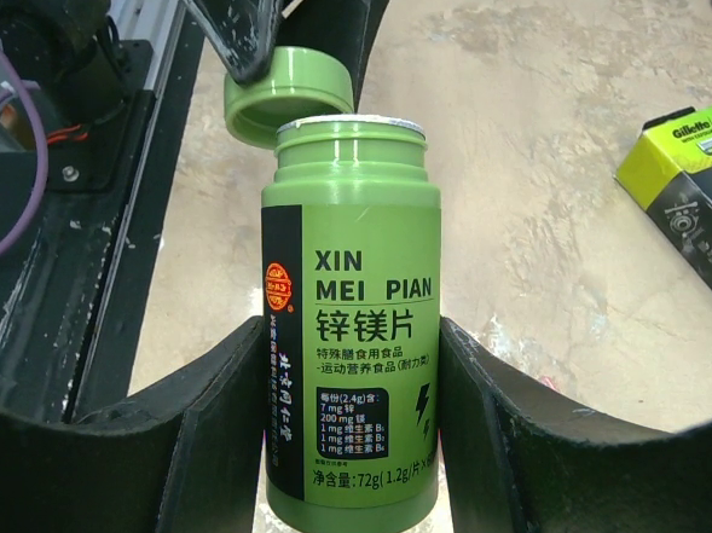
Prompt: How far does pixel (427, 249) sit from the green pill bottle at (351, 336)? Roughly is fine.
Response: 1 inch.

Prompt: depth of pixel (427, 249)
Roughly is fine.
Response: 5 inches.

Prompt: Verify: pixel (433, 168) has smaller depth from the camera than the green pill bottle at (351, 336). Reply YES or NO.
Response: NO.

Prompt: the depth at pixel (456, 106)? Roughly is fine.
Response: 18 inches.

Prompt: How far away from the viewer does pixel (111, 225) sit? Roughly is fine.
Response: 16 inches.

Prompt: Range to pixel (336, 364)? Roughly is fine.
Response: 4 inches.

